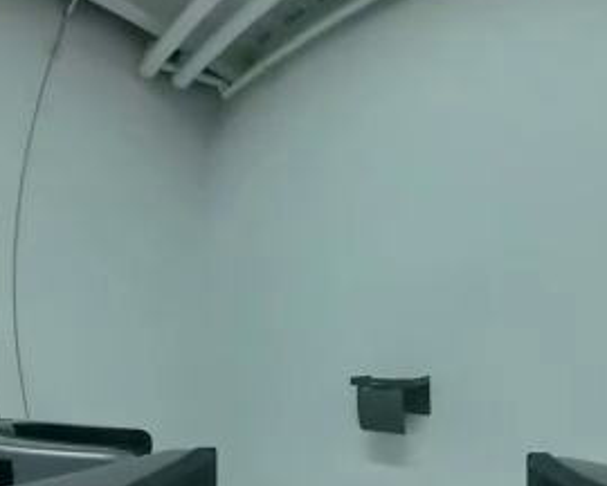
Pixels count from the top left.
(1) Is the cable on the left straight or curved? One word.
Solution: Curved
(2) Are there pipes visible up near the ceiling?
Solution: Yes, at the top left.
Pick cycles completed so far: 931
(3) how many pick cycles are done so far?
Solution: 931 pick cycles have been completed so far.
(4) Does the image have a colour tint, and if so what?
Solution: Yes, the whole image has a cool blue-green tint.
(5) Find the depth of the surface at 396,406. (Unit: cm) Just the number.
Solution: 68.6
